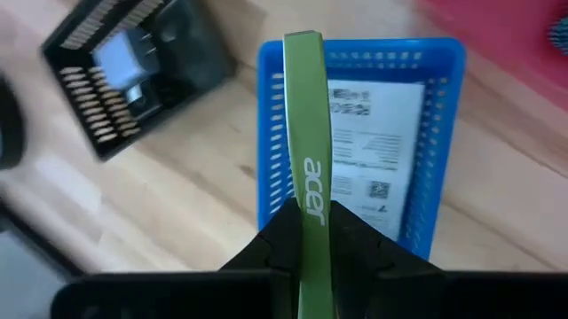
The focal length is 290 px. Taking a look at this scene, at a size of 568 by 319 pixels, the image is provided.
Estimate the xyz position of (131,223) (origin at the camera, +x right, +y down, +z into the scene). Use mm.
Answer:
(-185, 74, 341)

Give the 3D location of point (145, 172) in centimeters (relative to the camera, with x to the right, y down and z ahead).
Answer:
(-15.4, 1.1, 31.3)

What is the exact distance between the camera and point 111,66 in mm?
255

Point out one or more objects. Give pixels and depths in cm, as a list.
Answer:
- green-edged card (306,133): 9.7 cm
- blue bin (426,53): 15.0 cm

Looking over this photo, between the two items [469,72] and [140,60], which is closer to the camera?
[469,72]

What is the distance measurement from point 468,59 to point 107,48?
28.7 centimetres

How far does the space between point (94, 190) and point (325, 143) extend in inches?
14.10

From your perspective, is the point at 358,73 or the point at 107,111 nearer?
the point at 358,73

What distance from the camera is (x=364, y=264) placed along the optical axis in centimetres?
6.5

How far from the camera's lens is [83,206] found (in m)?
0.364

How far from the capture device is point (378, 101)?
181 mm

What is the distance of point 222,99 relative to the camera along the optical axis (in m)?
0.258

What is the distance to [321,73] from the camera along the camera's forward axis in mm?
100

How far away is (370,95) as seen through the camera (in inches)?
7.15

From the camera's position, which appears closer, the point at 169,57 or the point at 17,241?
the point at 169,57

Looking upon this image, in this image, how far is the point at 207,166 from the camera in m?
0.282

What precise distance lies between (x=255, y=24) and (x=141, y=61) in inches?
4.14

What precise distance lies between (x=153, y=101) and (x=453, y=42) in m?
0.220
